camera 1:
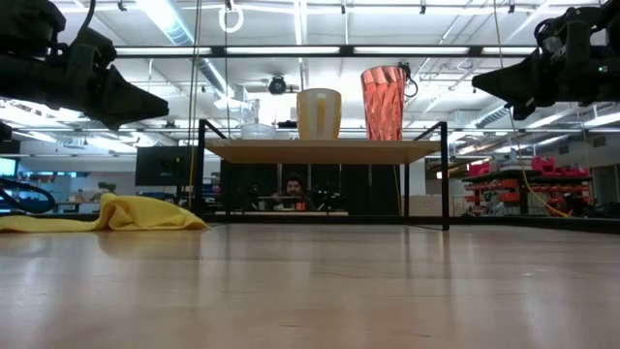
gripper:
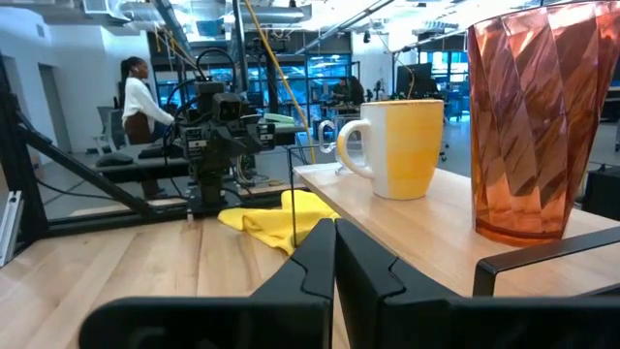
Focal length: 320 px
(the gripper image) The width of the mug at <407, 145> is 4 in.
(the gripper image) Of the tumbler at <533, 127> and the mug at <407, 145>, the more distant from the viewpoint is the mug.
